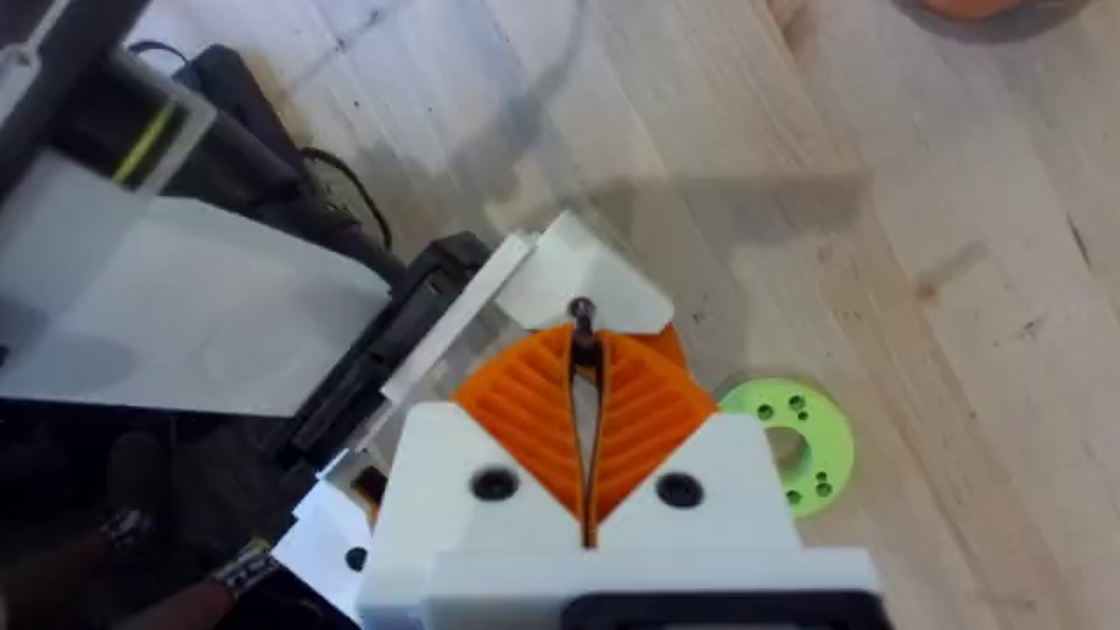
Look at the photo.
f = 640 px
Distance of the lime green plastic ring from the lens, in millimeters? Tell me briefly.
The z-distance from the camera to the lime green plastic ring is 387 millimetres.
